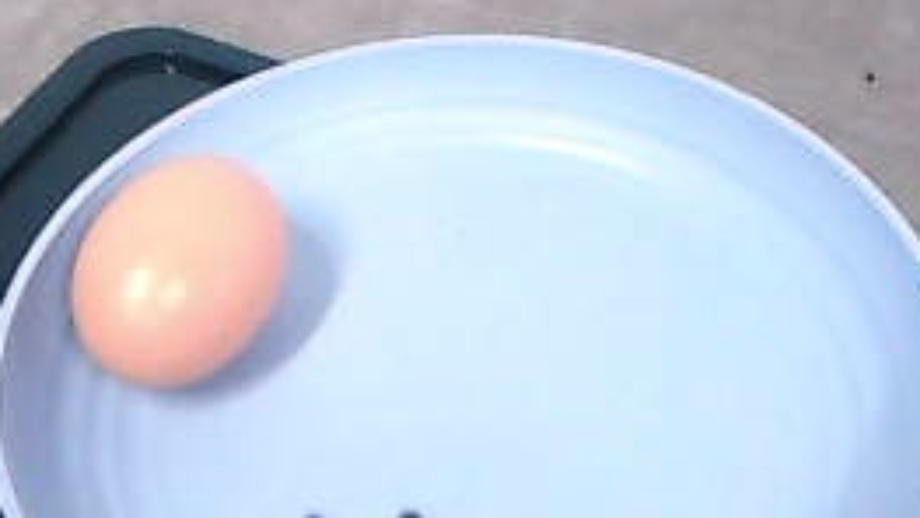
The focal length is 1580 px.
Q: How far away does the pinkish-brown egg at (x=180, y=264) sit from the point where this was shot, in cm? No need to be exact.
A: 33 cm.
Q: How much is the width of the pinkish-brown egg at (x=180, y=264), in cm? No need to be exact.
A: 5 cm.
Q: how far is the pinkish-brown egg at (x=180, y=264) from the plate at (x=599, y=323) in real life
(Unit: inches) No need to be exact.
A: 4 in.
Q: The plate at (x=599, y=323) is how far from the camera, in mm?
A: 358 mm.
